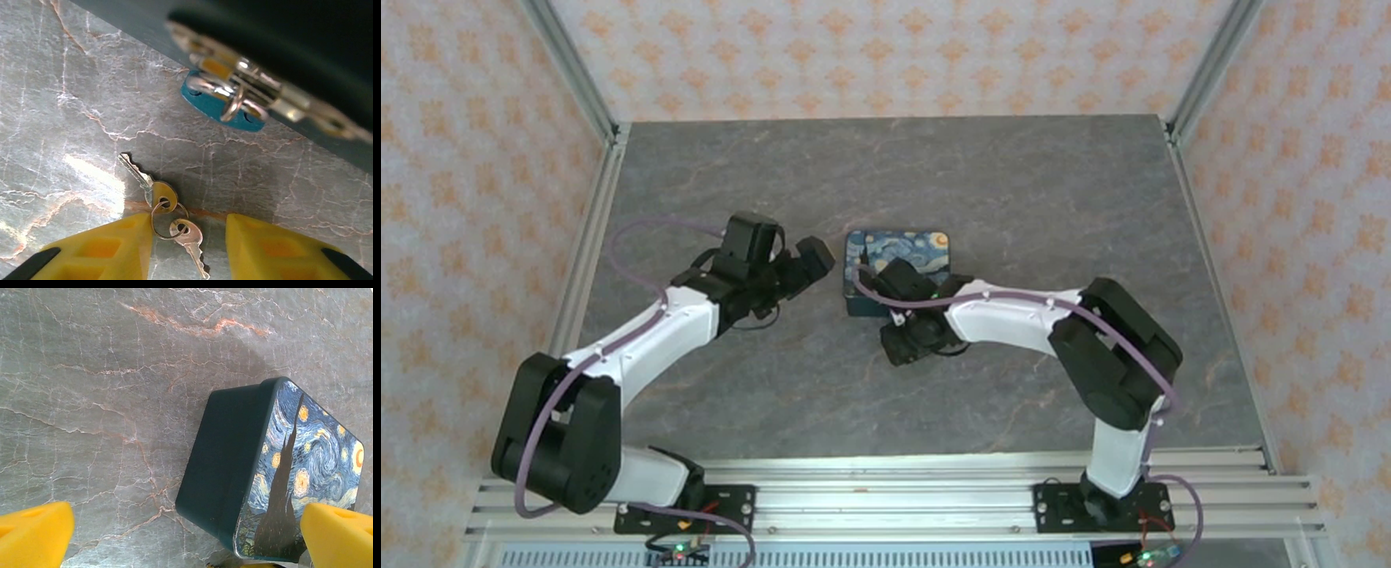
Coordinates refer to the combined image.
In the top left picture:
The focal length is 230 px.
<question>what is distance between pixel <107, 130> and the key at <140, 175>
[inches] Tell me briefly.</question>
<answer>The estimated distance from the key at <140, 175> to pixel <107, 130> is 0.9in.</answer>
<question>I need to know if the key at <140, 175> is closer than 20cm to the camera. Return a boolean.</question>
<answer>true</answer>
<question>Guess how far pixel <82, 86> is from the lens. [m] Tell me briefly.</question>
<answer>From the viewpoint of this photo, pixel <82, 86> is 0.089m away.</answer>
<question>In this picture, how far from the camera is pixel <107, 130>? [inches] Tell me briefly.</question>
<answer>Seen from the camera, pixel <107, 130> lies at a depth of 3.6in.</answer>
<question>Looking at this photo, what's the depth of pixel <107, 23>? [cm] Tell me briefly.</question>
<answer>The distance from the camera to pixel <107, 23> is 8.5cm.</answer>
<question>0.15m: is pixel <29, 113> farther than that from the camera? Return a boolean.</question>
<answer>false</answer>
